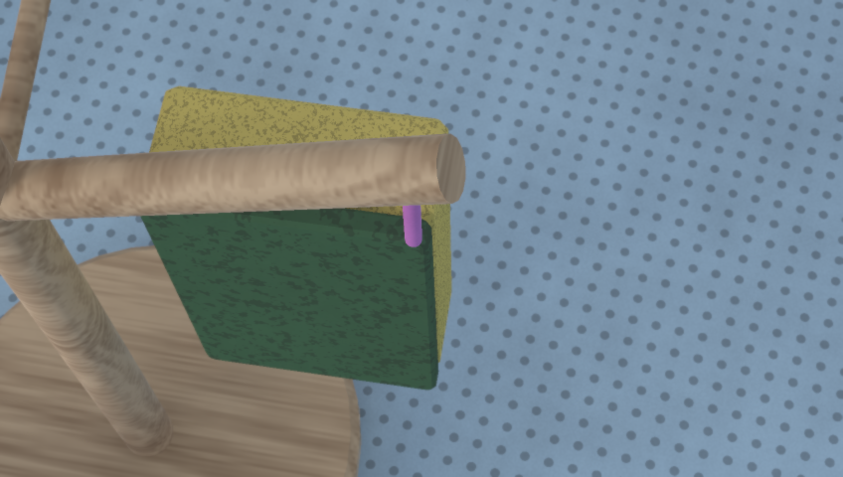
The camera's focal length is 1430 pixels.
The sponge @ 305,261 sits 315 mm from the camera.
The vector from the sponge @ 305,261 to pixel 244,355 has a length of 75 mm.
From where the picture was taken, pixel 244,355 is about 382 mm away.
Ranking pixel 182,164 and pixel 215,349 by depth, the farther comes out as pixel 215,349.
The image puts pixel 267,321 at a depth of 354 mm.
